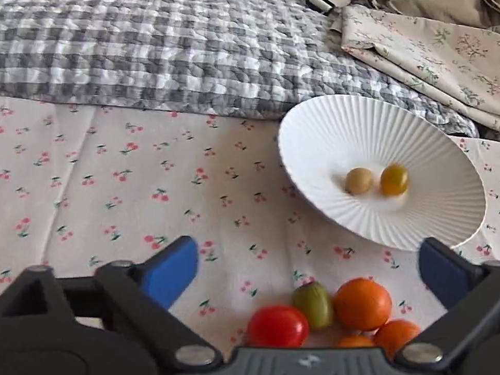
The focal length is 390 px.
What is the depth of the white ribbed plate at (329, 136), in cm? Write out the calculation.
Physical size: about 21.3 cm
Edges: (283, 118), (480, 226)
Apparent size = sqrt((480 - 283)^2 + (226 - 118)^2) = 225 px
Depth = focal length * physical size / apparent size = 390 * 21.3 / 225 = 36.9 cm
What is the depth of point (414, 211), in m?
0.364
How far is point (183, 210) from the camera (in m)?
0.306
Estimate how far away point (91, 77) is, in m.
0.358
